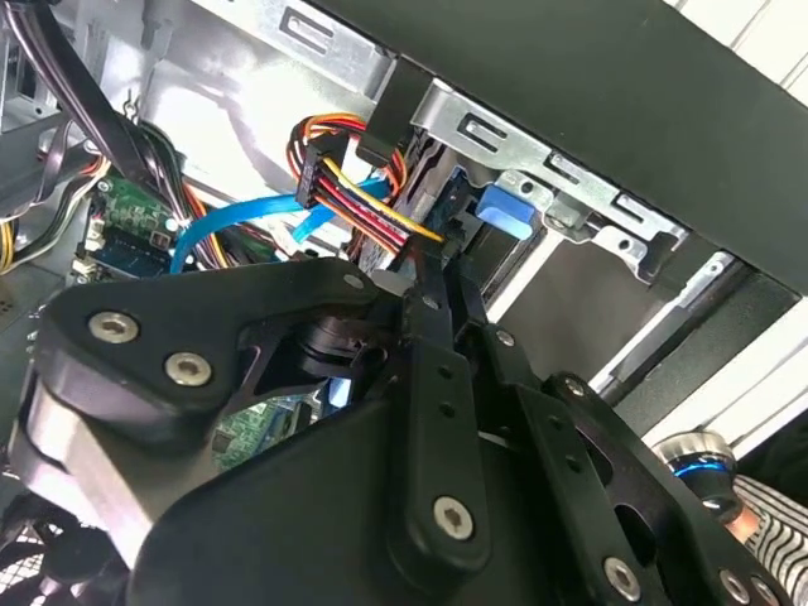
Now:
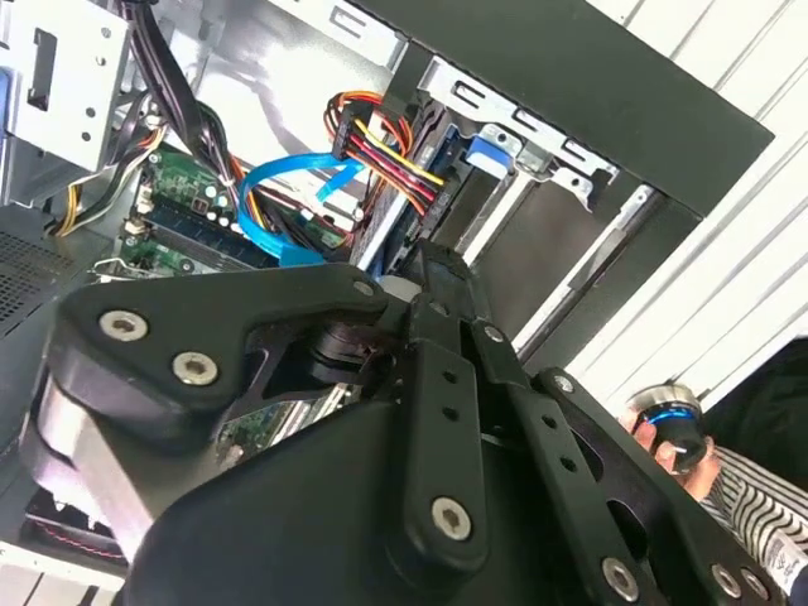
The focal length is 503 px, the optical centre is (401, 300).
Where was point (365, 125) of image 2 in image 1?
[337, 166]
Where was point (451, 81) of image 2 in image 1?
[458, 114]
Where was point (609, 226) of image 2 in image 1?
[668, 303]
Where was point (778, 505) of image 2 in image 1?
[806, 541]
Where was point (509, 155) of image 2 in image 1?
[535, 209]
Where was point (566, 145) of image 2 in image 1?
[617, 202]
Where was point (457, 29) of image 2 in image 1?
[467, 41]
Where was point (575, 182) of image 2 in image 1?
[623, 244]
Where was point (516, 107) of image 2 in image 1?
[550, 151]
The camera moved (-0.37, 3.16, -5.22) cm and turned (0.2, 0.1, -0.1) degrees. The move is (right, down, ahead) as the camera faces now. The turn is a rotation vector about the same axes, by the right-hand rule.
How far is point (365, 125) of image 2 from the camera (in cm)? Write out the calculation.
Match in image 1: (337, 166)
Lens distortion: small
Corrected for the turn = (337, 166) rotated by (-0.2, -0.1, 0.1) degrees = (336, 168)
Parallax in y = 168 − 125 = 43 px
Pixels from centre = 168 − 300 = -132 px
Depth = (focal length × move down − pixels from centre × move ahead) ÷ parallax = (503 × 3.16 − (-132) × (-5.22)) ÷ 43 = (1589.48 − 689.04) ÷ 43 = 900.44 ÷ 43 = 20.9 cm
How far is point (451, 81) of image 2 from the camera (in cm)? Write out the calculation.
Match in image 1: (458, 114)
Lens distortion: small
Corrected for the turn = (458, 114) rotated by (-0.2, -0.1, 0.1) degrees = (457, 116)
Parallax in y = 116 − 81 = 35 px
Pixels from centre = 116 − 300 = -184 px
Depth = (focal length × move down − pixels from centre × move ahead) ÷ parallax = (503 × 3.16 − (-184) × (-5.22)) ÷ 35 = (1589.48 − 960.48) ÷ 35 = 629 ÷ 35 = 18.0 cm
